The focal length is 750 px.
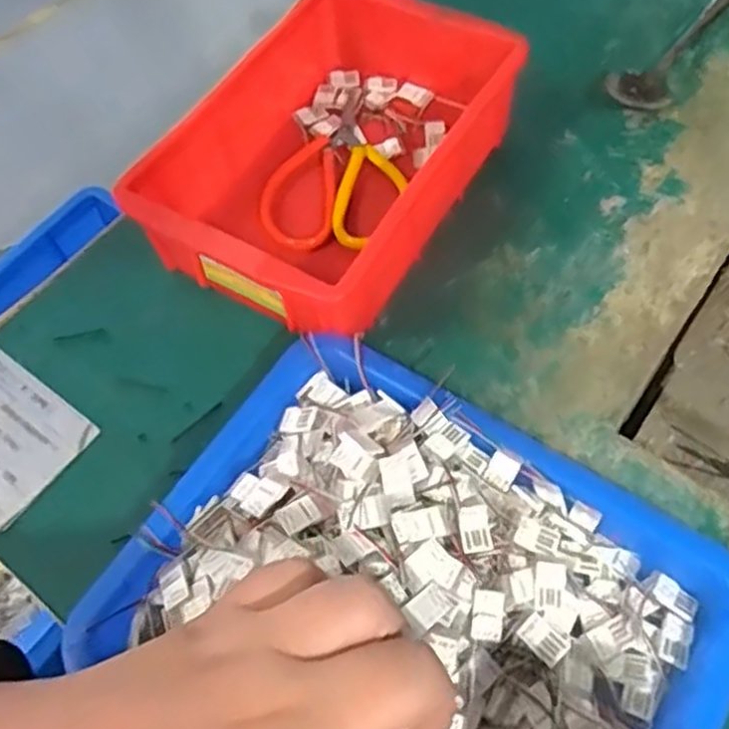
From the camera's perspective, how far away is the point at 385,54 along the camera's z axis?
427mm

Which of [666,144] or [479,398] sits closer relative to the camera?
[479,398]

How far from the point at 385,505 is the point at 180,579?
0.280 feet

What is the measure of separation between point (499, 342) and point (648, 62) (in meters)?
0.214

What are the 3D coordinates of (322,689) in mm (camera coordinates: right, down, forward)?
(-12, 90, 214)

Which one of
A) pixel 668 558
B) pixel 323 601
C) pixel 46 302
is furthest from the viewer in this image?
pixel 46 302

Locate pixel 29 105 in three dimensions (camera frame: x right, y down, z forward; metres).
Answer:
(-0.614, -0.476, 1.371)

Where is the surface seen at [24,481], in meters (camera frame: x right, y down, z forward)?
(-0.153, 0.052, 0.346)

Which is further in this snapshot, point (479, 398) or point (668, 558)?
point (479, 398)

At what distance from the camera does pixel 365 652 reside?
22.4 centimetres

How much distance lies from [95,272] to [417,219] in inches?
6.91

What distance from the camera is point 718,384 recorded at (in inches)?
13.74

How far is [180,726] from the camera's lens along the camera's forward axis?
204 mm

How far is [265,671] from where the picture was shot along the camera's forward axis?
0.711 feet

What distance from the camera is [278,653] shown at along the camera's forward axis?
0.724 ft

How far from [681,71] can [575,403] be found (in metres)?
0.228

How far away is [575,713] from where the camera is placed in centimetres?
27.9

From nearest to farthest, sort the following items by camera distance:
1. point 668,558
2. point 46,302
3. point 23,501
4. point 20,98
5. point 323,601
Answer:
point 323,601 → point 668,558 → point 23,501 → point 46,302 → point 20,98

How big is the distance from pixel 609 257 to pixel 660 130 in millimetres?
94

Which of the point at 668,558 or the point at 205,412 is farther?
the point at 205,412

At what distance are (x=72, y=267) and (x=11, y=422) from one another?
0.091 meters

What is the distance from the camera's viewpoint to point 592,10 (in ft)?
1.520

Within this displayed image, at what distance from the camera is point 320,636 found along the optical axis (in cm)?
22.5
